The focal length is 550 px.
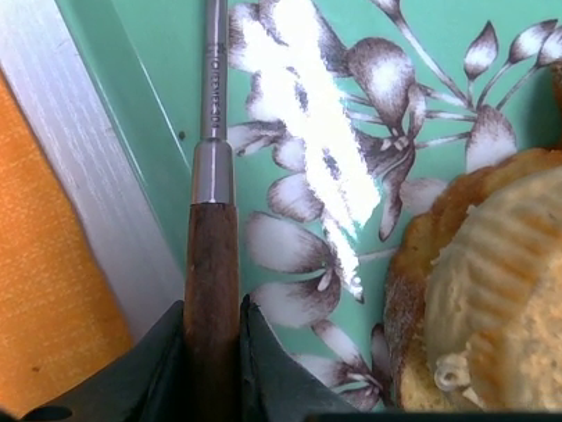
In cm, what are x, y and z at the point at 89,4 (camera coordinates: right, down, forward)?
(-5.3, -5.6, 15.0)

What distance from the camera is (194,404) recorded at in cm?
10.4

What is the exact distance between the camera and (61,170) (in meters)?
0.151

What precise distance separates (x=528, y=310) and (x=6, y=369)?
0.135 m

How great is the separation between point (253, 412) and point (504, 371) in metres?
0.053

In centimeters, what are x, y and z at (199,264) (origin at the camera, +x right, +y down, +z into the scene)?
(-1.7, 1.1, 11.4)

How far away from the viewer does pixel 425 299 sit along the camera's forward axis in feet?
0.406

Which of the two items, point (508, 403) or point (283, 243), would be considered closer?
point (508, 403)

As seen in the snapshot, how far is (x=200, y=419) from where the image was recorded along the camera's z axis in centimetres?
10.3

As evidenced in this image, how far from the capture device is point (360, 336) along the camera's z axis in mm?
161

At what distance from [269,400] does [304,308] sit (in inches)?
3.12

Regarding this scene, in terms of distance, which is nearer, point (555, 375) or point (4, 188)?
point (555, 375)

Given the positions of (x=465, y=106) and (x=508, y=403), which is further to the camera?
(x=465, y=106)

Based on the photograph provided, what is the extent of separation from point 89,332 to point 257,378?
7.8 centimetres

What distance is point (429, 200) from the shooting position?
0.159 meters

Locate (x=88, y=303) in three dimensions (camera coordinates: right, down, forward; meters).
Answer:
(-0.055, 0.026, 0.149)

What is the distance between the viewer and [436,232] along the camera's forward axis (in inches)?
5.82

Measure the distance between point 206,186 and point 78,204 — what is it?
0.173ft

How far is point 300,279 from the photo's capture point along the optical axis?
15.9 cm

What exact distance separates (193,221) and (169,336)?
0.083 feet

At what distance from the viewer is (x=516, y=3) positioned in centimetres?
15.8
